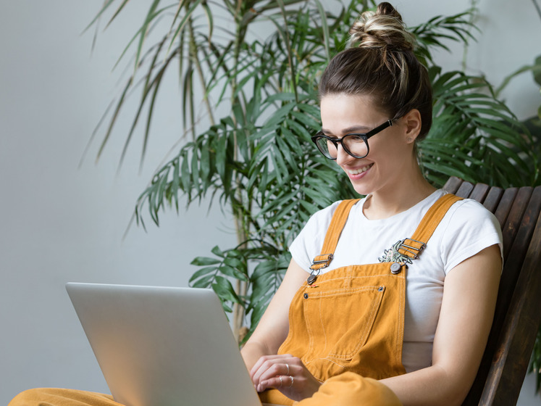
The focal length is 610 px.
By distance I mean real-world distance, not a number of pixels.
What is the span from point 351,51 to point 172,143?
61.3 inches

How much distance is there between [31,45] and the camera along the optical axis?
2533mm

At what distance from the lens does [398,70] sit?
4.00 feet

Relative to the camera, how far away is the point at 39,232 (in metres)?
2.56

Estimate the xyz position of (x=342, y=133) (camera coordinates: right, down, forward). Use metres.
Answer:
(0.14, -0.14, 1.20)

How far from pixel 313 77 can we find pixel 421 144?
494 millimetres

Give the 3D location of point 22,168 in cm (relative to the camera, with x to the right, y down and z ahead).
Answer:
(-103, -14, 253)

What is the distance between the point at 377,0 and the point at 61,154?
1.46 m

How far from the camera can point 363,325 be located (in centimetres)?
115

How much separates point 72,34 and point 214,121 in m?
0.72

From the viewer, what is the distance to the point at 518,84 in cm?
255

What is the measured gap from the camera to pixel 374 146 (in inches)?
46.8

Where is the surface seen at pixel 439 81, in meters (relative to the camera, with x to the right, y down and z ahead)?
(0.54, -0.39, 1.96)

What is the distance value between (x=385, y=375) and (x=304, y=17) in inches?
56.6

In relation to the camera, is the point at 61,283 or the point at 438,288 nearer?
the point at 438,288

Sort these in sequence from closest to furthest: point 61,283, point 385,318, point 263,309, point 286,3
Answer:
point 385,318 < point 263,309 < point 286,3 < point 61,283

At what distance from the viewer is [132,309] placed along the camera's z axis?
3.14 feet

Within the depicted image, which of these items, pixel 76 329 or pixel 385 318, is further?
pixel 76 329

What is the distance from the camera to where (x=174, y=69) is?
2.73 metres

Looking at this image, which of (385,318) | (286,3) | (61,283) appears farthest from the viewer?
(61,283)

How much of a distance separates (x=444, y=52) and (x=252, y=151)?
3.66 feet

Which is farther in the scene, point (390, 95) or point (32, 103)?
point (32, 103)

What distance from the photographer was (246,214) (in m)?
2.15
